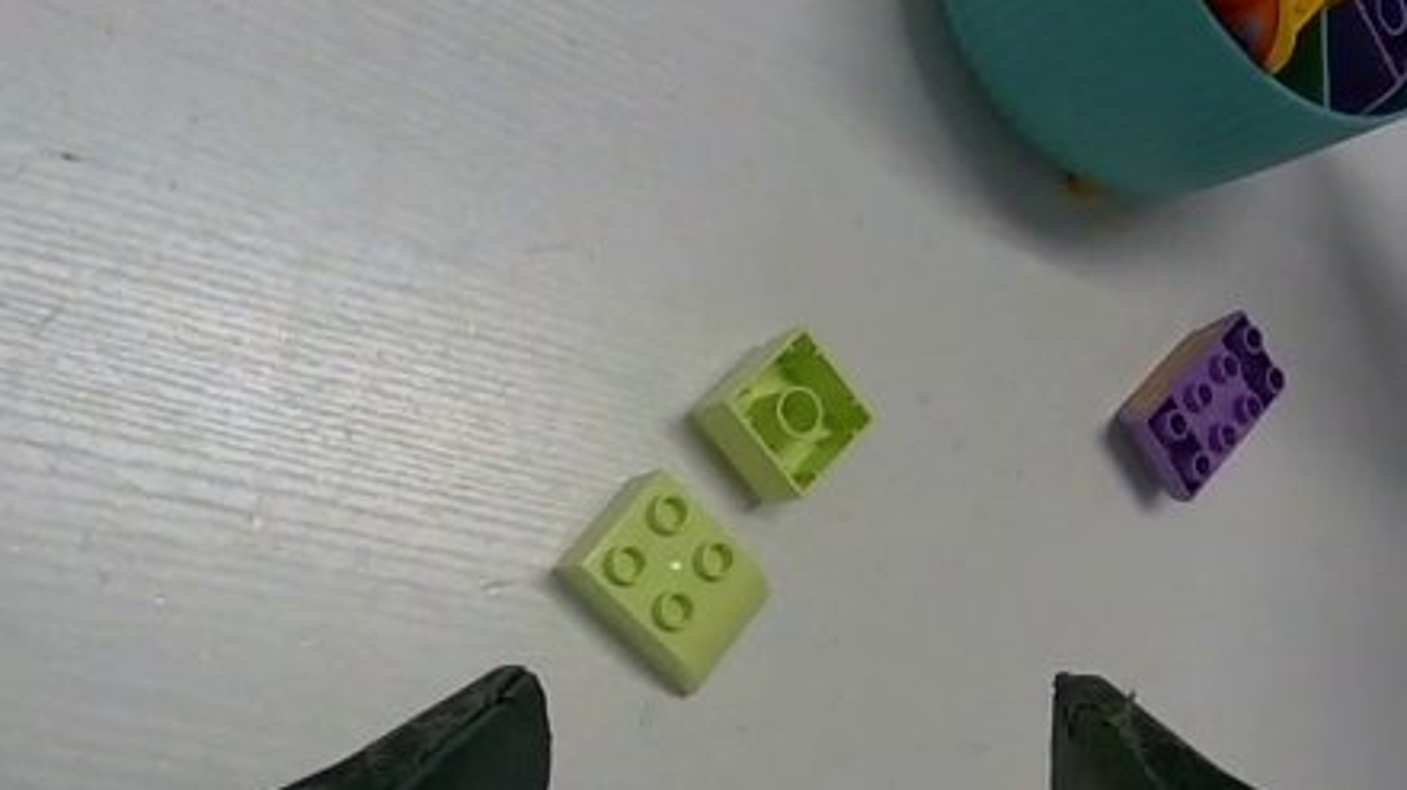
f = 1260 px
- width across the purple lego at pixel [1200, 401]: 0.034 meters
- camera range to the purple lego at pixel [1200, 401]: 0.394 meters
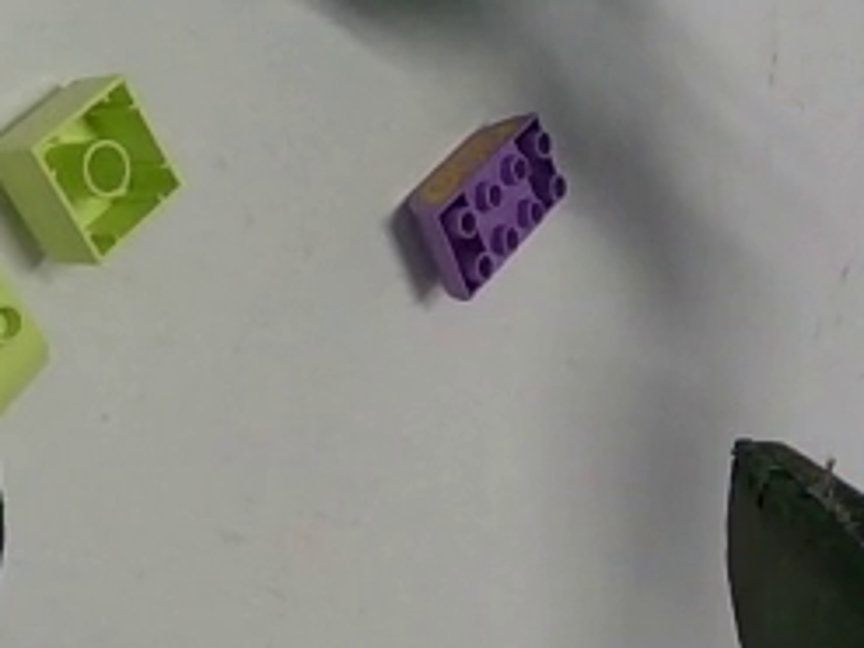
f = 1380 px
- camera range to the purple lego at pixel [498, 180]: 0.432 meters
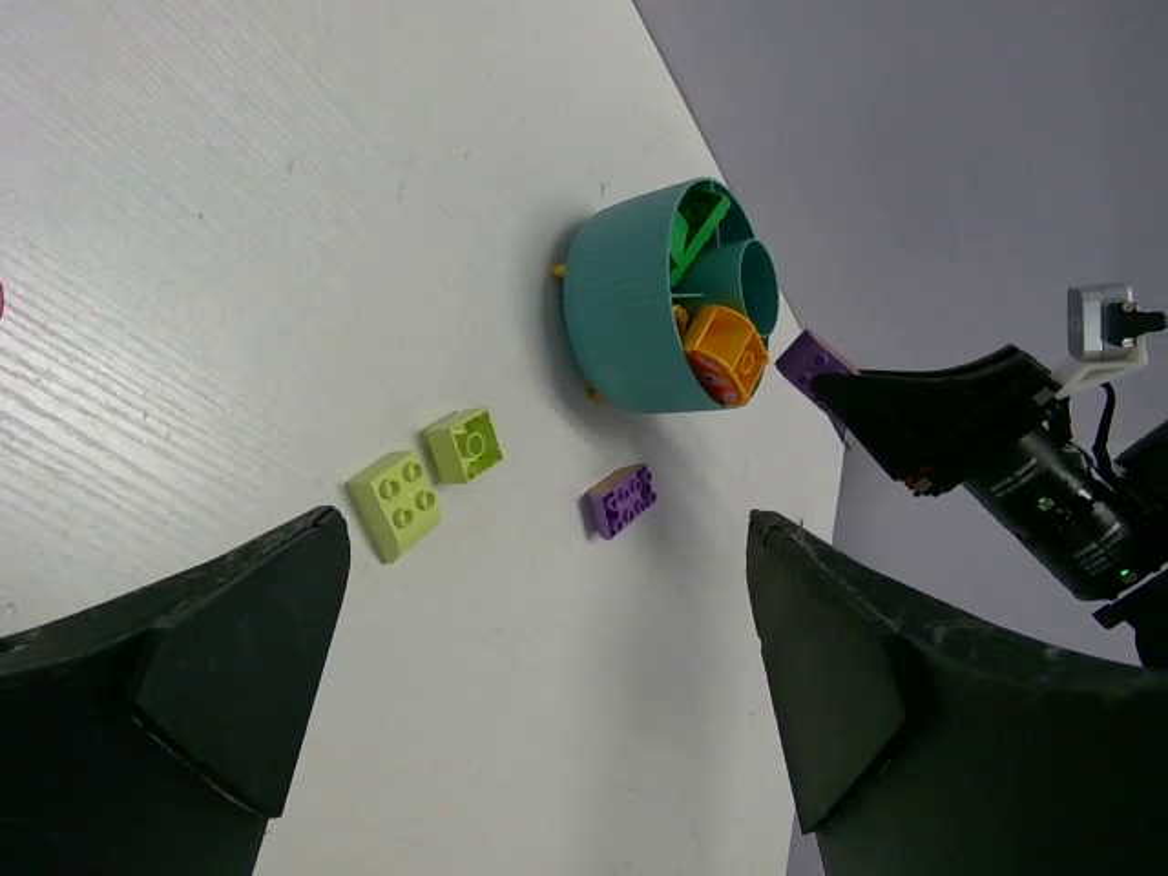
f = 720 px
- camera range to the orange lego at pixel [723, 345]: 0.416 meters
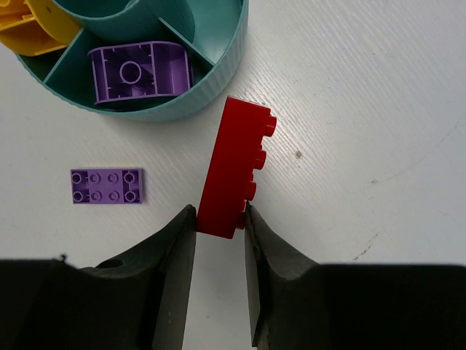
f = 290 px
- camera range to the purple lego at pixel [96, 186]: 0.252 meters
